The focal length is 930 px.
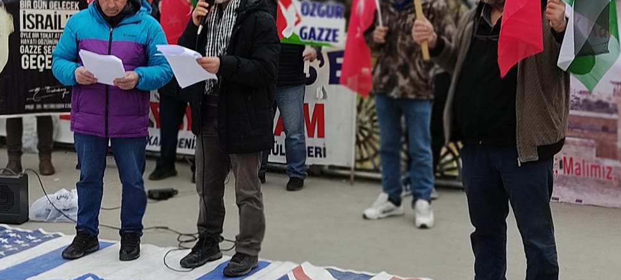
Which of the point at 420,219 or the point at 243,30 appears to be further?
the point at 420,219

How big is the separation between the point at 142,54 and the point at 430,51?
1.62m

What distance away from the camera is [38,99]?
5694 millimetres

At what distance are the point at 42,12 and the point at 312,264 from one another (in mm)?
2221

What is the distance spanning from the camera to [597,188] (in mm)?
4812

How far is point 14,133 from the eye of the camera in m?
5.70

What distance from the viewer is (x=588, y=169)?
493 centimetres

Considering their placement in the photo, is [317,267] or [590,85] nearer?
[590,85]

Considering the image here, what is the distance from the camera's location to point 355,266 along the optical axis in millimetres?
5510

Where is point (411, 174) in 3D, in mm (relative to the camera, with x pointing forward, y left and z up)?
(6464, -706, -242)

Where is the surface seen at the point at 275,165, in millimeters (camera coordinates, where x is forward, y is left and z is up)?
(5673, 216, -157)

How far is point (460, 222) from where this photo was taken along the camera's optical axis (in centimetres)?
574

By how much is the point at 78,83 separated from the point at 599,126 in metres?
2.94

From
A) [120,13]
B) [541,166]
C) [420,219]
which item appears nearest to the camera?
[541,166]

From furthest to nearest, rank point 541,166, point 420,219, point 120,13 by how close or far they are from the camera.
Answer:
1. point 420,219
2. point 120,13
3. point 541,166

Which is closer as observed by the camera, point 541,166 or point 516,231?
point 541,166

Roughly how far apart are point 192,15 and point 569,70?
211 cm

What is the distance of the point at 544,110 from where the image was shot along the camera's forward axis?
4266 millimetres

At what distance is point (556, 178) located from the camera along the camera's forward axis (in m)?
4.64

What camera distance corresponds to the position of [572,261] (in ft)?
15.2

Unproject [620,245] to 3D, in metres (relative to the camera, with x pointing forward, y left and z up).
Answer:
(4.48, -1.50, -0.51)

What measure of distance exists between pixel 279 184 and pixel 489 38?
184 cm

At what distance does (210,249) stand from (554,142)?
220cm
